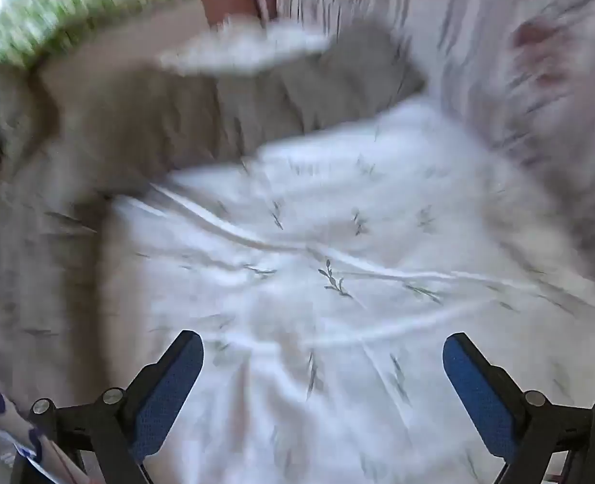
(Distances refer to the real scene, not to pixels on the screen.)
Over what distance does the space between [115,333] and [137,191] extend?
14.2cm

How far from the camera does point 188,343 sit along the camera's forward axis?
0.097 meters

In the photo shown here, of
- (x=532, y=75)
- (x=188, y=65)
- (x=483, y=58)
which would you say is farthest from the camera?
(x=188, y=65)

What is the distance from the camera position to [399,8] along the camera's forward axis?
229 millimetres

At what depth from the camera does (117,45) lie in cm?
40.8

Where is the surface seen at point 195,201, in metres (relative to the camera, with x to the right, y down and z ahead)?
(-0.088, -0.035, 0.242)

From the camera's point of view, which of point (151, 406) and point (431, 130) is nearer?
point (151, 406)

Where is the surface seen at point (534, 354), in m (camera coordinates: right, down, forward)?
(0.143, 0.069, 0.128)

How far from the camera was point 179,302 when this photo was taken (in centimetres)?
18.8

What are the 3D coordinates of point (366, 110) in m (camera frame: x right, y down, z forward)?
(0.070, -0.139, 0.283)

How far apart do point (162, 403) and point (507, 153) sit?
11.71 inches

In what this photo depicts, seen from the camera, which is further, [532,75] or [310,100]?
[310,100]

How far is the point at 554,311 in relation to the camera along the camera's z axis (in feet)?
0.450

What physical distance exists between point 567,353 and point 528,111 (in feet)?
0.634

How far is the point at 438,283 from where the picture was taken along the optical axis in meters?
0.166

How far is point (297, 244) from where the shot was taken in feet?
0.660

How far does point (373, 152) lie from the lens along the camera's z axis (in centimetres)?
24.5

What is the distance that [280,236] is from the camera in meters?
0.207

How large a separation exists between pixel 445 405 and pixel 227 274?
0.157m

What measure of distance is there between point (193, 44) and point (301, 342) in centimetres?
57.6

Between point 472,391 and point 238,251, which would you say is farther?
point 238,251

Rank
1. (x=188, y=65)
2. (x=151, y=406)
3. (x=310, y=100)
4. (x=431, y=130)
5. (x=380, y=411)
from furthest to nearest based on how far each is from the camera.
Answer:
(x=188, y=65)
(x=310, y=100)
(x=431, y=130)
(x=380, y=411)
(x=151, y=406)

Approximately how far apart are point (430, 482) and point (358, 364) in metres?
0.081
